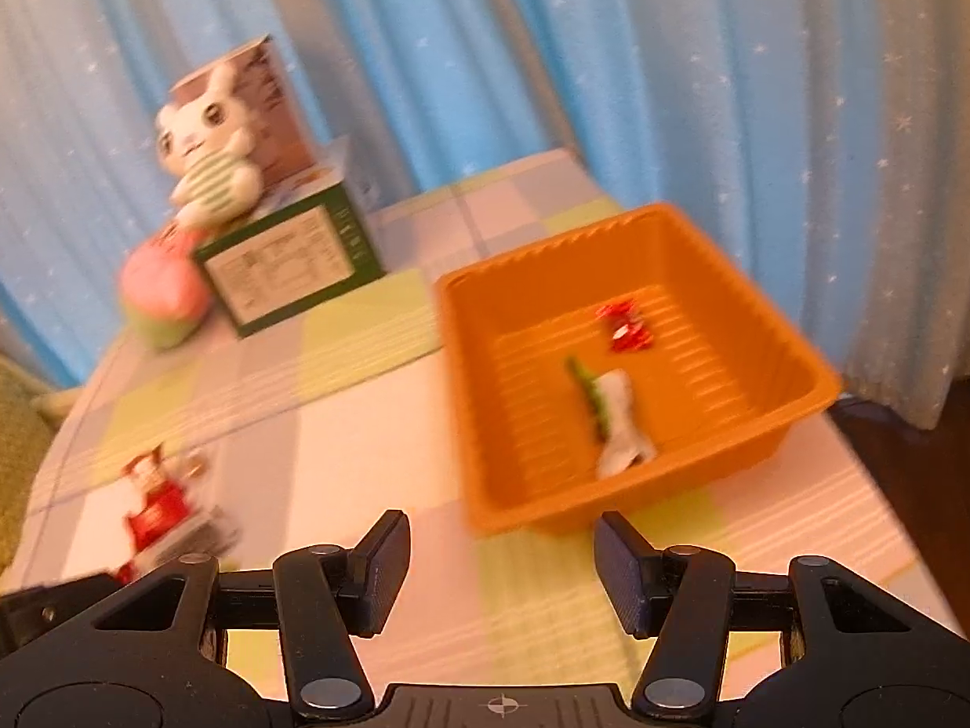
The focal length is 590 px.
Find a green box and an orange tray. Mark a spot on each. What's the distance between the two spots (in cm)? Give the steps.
Green box: pixel (305, 252), depth ≈ 63.0 cm
Orange tray: pixel (728, 376), depth ≈ 40.0 cm
Offset across the image ≈ 40.9 cm
Depth offset = 63.0 - 40.0 = 23.0 cm
Total distance = sqrt(offset across the image^2 + depth offset^2) = sqrt(40.9^2 + 23.0^2) = 46.9 cm
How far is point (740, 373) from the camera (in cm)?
38.6
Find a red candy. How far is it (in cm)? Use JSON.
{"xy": [627, 327], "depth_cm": 45.3}
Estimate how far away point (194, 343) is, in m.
0.711
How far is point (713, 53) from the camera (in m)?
0.716
